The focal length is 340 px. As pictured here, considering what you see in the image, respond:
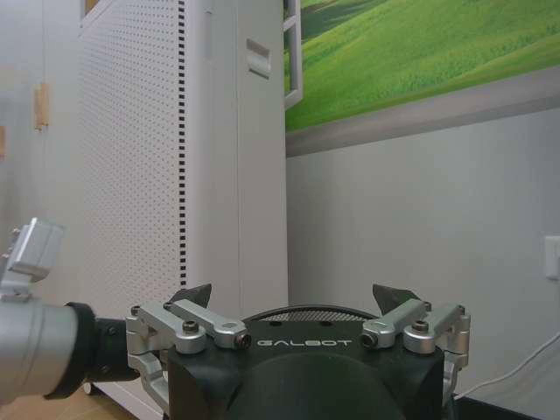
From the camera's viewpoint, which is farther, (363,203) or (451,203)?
(363,203)

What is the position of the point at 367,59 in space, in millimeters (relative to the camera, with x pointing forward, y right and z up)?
(961, 257, 431)

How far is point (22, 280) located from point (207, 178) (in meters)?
0.437

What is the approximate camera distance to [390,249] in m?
0.918

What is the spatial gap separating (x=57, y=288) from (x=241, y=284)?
87.8cm

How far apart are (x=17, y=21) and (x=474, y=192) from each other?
2056 millimetres

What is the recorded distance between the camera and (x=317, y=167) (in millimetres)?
1078

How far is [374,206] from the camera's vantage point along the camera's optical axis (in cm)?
94.9

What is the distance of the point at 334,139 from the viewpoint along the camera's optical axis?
103.5 centimetres

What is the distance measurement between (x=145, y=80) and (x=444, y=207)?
29.14 inches

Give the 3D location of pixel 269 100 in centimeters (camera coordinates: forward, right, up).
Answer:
(80.8, -1.5, 26.4)

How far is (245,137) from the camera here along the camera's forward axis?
741 millimetres

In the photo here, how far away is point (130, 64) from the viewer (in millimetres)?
774

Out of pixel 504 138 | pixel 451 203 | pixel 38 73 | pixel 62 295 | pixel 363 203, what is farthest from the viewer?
pixel 38 73

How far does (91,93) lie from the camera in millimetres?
935

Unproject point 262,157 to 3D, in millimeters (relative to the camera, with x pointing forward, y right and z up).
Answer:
(783, -31, 126)

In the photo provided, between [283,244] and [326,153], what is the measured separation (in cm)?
36.8

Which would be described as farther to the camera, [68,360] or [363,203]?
[363,203]

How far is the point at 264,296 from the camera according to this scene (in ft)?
2.531

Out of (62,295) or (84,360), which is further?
(62,295)

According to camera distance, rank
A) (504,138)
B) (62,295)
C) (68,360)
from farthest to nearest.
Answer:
(62,295) > (504,138) > (68,360)

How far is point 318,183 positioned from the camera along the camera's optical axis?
1.075m

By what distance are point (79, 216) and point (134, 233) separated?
45.2cm
